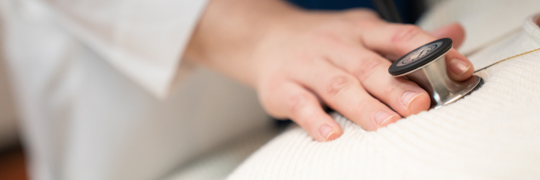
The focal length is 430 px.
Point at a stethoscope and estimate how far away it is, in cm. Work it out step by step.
Location: (434, 73)
Edges: (403, 55), (469, 93)
Size in the image = sqrt((469 - 403)**2 + (93 - 55)**2) = 76 px
Actual size ~ 4.2 cm
Distance = focal length * actual size / size in the image = 430 * 4.2 / 76 = 23.8 cm
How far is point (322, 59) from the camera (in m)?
0.333
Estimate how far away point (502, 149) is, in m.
0.190
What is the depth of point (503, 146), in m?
0.192
